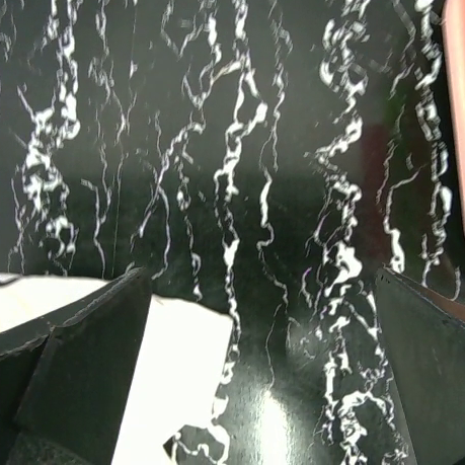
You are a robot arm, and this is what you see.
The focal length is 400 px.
The forward offset of the shirt at (180, 385) from the gripper's fingertips along the gripper's pointing direction is 5.6 centimetres.
The side-to-side move that centers the gripper on the shirt at (180, 385) is 8.4 centimetres to the left.
